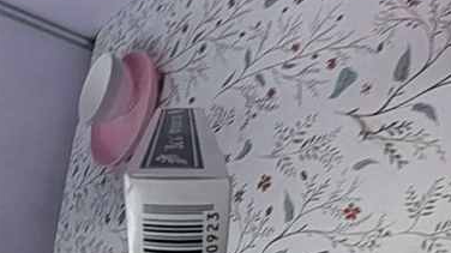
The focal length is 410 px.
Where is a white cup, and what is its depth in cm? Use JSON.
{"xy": [108, 89], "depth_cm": 61.2}
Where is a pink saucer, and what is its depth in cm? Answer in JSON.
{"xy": [115, 137], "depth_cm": 67.9}
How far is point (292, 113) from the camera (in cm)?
38.0
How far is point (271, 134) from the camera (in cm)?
39.4
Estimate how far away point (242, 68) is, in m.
0.47
